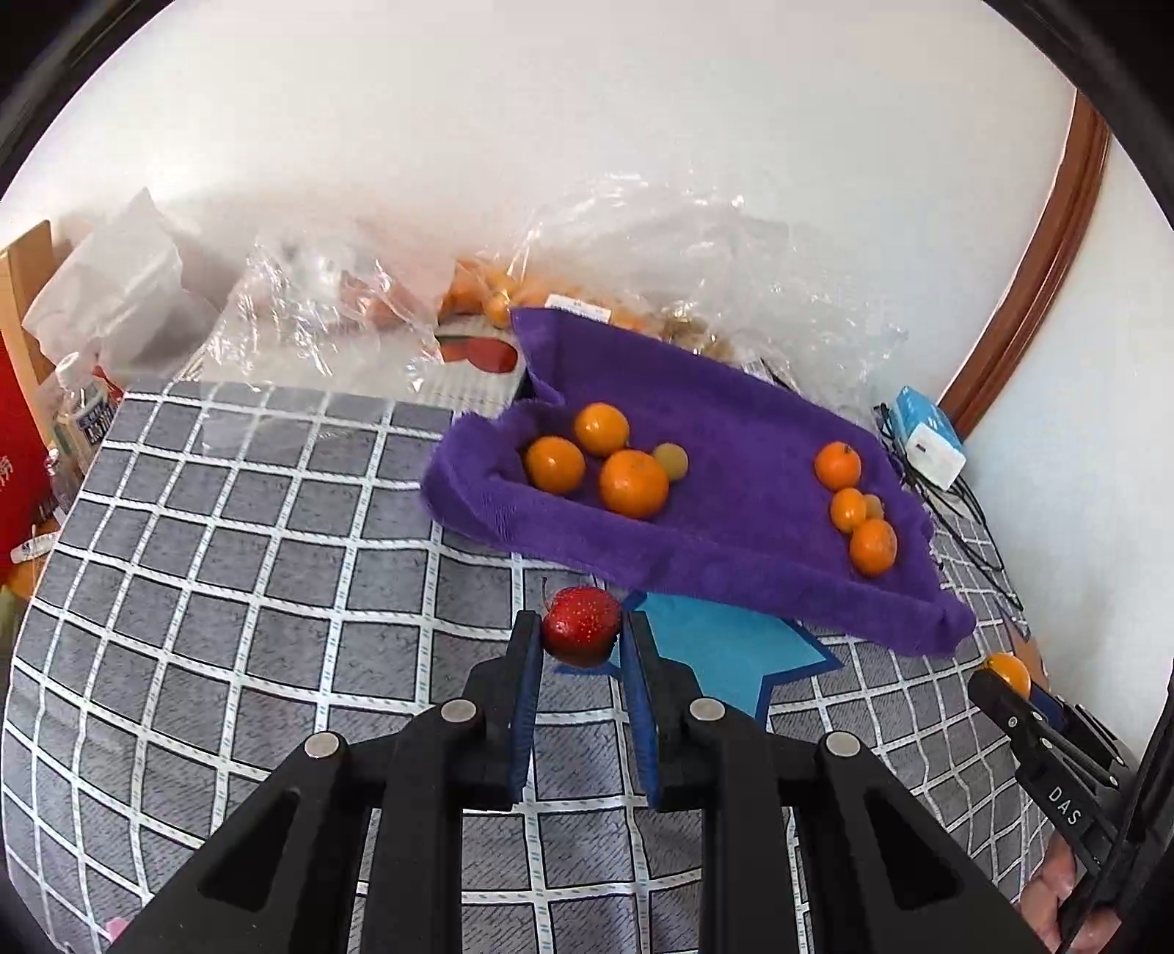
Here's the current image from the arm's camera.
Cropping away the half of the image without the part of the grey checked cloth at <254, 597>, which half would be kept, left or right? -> Left
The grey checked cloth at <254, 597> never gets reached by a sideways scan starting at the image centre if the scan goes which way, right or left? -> Right
